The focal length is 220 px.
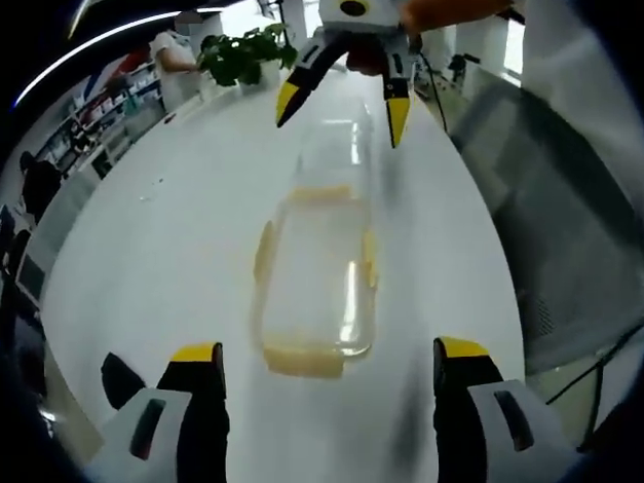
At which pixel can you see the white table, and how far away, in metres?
(169,232), 0.268 metres

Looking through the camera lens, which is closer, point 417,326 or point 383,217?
point 417,326

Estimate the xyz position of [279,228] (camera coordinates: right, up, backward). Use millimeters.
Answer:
(-48, 15, -246)

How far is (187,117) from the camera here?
64.9 centimetres

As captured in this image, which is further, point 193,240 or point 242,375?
point 193,240

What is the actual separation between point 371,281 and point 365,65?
9.65 inches

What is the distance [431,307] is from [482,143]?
32.9 centimetres

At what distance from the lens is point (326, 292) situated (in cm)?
19.6

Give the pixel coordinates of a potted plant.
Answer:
(241, 50)

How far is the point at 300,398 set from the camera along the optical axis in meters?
0.143

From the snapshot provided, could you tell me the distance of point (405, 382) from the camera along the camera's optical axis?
141 millimetres

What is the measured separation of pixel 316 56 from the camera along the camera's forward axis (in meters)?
0.166

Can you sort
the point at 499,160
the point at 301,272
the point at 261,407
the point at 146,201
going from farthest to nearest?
1. the point at 146,201
2. the point at 499,160
3. the point at 301,272
4. the point at 261,407

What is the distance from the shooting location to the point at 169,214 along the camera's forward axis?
0.294 metres

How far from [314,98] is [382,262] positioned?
1.726ft

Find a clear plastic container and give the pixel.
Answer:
(317, 272)

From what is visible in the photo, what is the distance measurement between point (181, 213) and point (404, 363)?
35.1cm

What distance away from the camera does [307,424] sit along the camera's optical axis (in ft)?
0.421

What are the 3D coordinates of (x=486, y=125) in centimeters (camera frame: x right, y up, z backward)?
(29.7, 21.2, -27.0)

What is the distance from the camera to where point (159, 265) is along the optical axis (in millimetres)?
235
